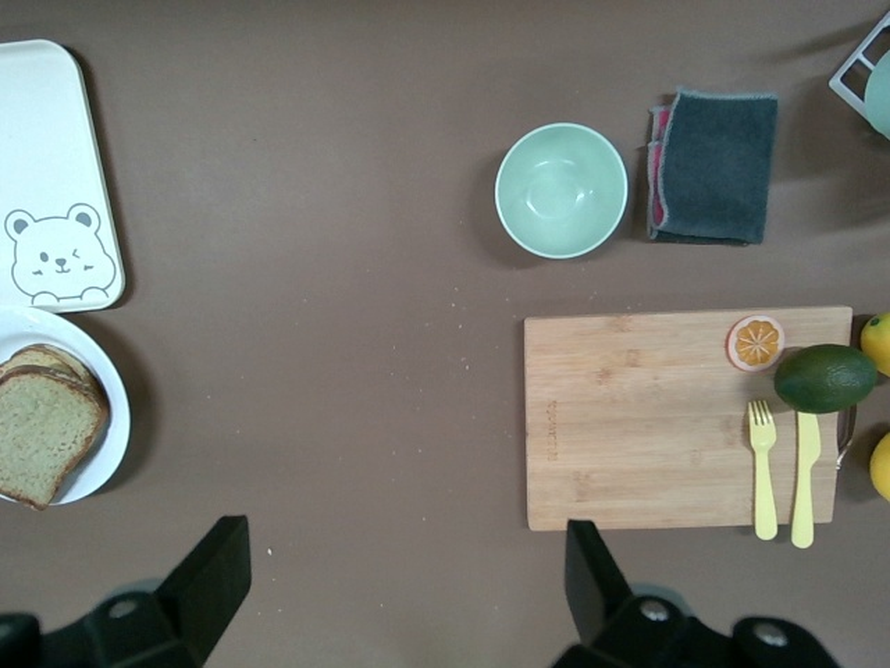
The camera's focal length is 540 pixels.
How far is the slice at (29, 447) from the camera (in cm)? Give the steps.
True span ≈ 14.9 cm
Edge pixels: (5, 495), (66, 374)
Apparent span = √((66 - 5)² + (495 - 374)²) = 136 px
Distance = focal length × true span / apparent span = 540 × 14.9 / 136 = 59.2 cm
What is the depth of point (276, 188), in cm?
55.5
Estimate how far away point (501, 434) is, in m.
0.591
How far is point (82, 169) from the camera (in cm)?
55.5
